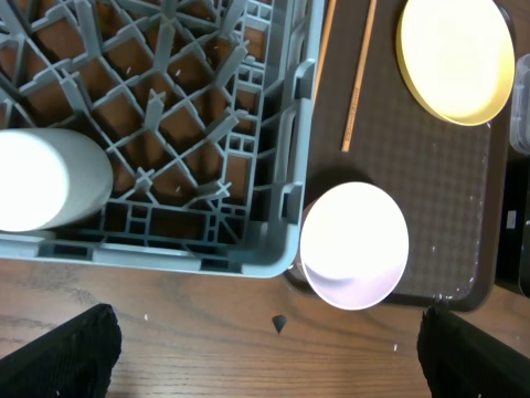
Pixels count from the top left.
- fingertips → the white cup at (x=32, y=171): 7 inches
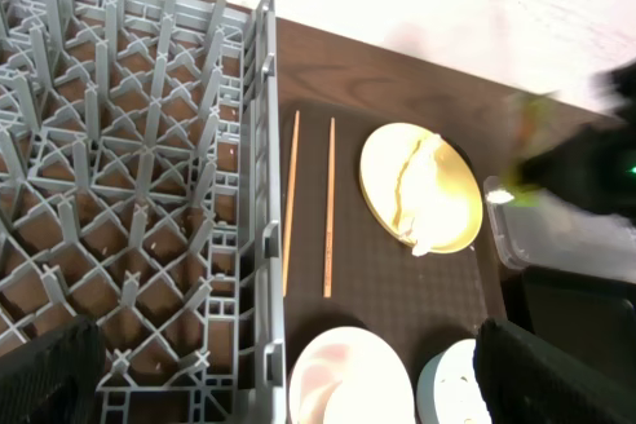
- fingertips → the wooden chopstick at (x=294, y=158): 16 inches
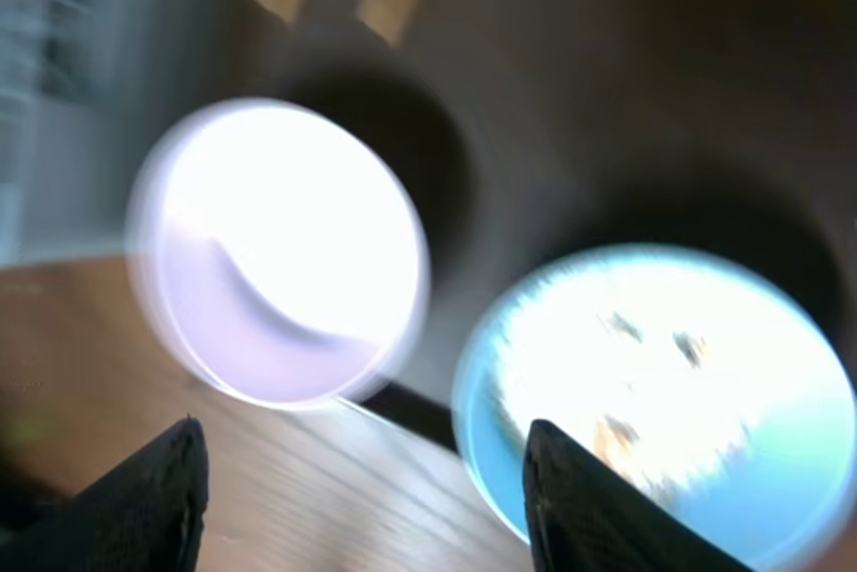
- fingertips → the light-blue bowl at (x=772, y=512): 7 inches
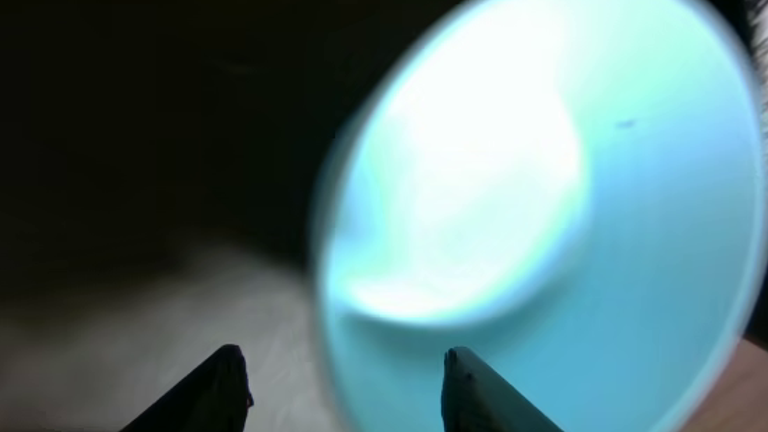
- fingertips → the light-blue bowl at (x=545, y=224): 4 inches
